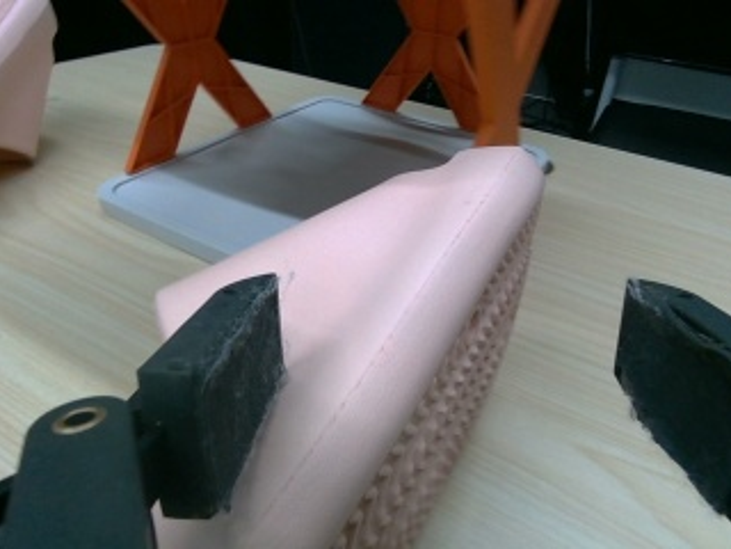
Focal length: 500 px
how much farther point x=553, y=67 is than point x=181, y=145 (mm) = 1648
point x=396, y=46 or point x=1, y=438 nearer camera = point x=1, y=438
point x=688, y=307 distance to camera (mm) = 79
